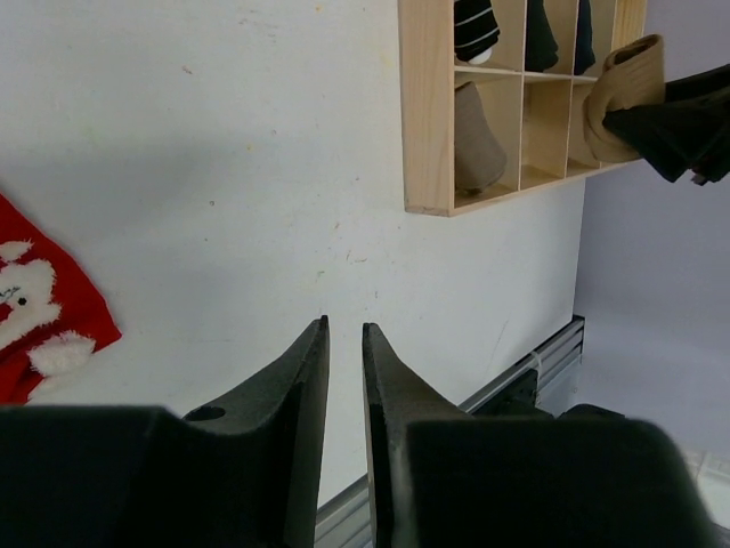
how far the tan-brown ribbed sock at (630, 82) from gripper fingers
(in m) Around 0.352 m.
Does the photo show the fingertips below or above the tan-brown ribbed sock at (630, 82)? Below.
